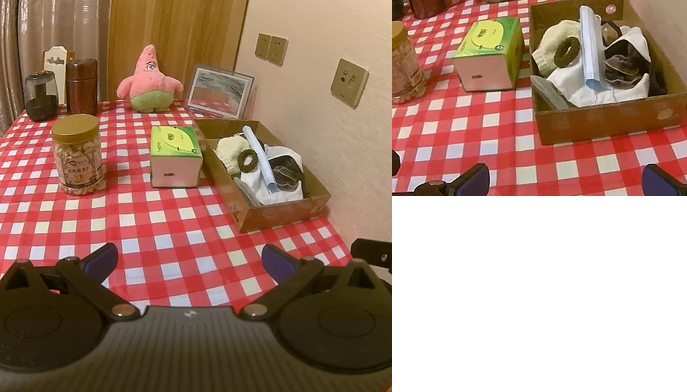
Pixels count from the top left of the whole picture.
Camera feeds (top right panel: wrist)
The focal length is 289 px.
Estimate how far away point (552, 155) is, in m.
0.402
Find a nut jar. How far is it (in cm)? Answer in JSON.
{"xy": [393, 62], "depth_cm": 45.8}
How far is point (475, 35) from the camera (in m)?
0.498
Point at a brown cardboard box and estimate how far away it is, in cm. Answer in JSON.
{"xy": [605, 120], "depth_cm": 39.3}
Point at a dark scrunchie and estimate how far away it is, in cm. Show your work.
Pixel: (567, 51)
Edges: (556, 64), (578, 39)
Apparent size = √((578 − 556)² + (64 − 39)²) = 33 px
True size ≈ 5.5 cm
Depth = focal length × true size / apparent size = 289 × 5.5 / 33 = 48.2 cm
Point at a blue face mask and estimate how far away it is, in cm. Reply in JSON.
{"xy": [591, 45], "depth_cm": 45.4}
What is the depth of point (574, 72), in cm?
43.6
